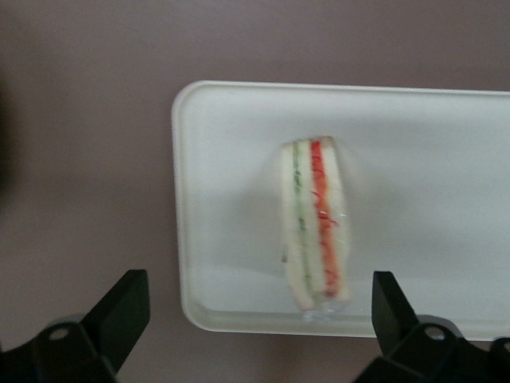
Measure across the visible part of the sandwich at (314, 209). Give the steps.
Real span: about 15.3 cm
Endpoints: (312, 139), (319, 316)
Span in the image = sqrt((319 - 312)^2 + (316 - 139)^2) = 177 px
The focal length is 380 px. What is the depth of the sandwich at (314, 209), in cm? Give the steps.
Distance = focal length * real span / span in the image = 380 * 15.3 / 177 = 32.8 cm
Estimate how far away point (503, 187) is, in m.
0.367
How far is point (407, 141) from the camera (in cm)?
35.7
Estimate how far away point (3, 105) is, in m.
0.357
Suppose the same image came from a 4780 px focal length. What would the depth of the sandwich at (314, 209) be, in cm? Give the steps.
Distance = focal length * real span / span in the image = 4780 * 15.3 / 177 = 413.2 cm
